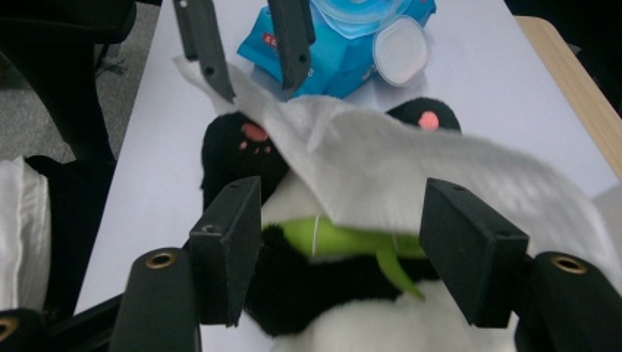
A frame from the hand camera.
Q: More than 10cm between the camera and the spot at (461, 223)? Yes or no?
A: no
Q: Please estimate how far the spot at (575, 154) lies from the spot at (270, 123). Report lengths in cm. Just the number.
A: 37.1
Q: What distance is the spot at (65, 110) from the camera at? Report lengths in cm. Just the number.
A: 42.7
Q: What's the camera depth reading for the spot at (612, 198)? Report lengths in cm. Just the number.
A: 32.2
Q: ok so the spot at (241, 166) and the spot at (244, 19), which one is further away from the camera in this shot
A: spot at (244, 19)
